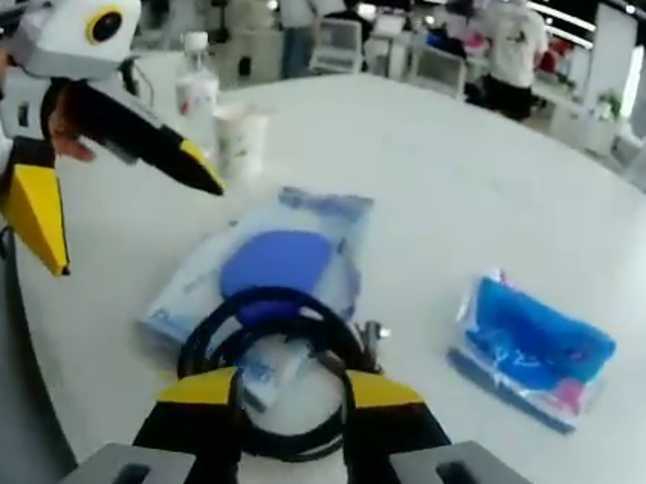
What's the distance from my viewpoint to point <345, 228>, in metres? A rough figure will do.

Close to 0.30 metres.

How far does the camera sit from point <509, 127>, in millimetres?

Its depth is about 798 millimetres.

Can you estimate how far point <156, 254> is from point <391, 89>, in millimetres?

About 944 millimetres apart.

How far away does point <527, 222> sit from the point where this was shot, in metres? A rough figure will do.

0.38 metres, roughly.

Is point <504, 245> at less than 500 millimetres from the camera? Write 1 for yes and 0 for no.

1

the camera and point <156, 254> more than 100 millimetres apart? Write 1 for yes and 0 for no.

1

